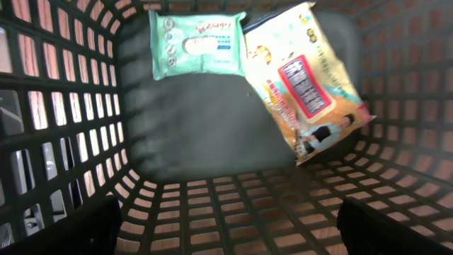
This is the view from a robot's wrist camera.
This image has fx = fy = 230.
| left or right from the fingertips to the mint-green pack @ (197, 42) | left |
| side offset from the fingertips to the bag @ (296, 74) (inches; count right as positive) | 3.8 |
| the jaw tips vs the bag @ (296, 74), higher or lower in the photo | lower |
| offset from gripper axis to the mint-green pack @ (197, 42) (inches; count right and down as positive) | -1.5, -1.6 |
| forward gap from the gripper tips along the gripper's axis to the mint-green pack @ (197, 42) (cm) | 23.8 |
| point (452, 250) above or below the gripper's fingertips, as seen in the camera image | below |
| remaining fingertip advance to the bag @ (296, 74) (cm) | 25.3 |
